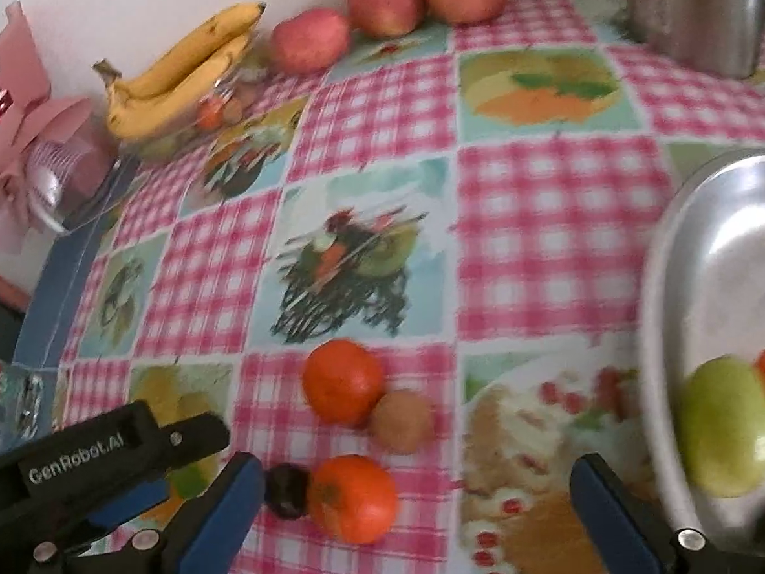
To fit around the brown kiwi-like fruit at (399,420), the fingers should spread 2.6cm.
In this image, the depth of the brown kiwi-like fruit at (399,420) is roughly 15.1cm.
